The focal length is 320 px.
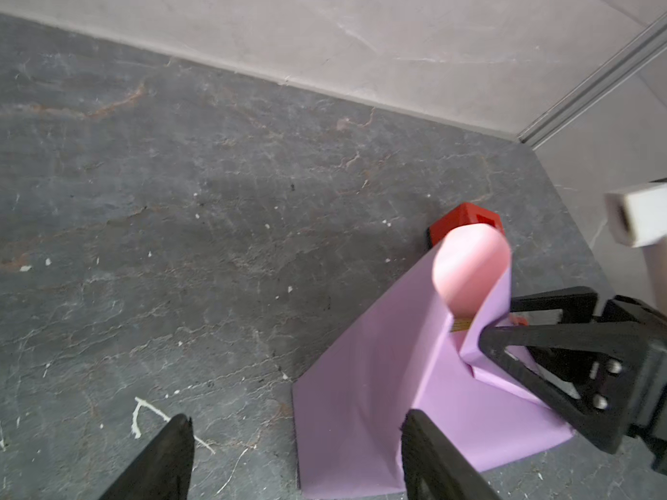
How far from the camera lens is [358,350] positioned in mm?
195

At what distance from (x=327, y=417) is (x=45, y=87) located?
38.4 cm

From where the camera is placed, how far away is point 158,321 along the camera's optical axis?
0.823 ft

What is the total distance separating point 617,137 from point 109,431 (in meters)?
0.89

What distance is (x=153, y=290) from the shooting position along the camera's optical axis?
0.849 feet

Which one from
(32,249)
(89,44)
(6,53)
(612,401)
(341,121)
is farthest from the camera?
(341,121)

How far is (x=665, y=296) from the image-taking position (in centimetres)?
21.9

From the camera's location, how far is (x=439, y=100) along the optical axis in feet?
2.04

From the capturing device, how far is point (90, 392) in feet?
0.69

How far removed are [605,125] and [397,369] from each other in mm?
776

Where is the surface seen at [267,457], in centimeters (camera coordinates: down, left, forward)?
(15.2, 5.2, 24.9)

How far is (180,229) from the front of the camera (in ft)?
0.96

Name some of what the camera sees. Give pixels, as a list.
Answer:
- red tape dispenser [464,217]

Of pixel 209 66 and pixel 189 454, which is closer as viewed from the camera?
pixel 189 454

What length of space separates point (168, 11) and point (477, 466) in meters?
0.50

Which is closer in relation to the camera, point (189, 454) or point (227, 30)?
point (189, 454)

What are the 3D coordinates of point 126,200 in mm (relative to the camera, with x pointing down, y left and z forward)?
(-43, 192, 280)

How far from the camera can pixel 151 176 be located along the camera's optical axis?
30.1 centimetres
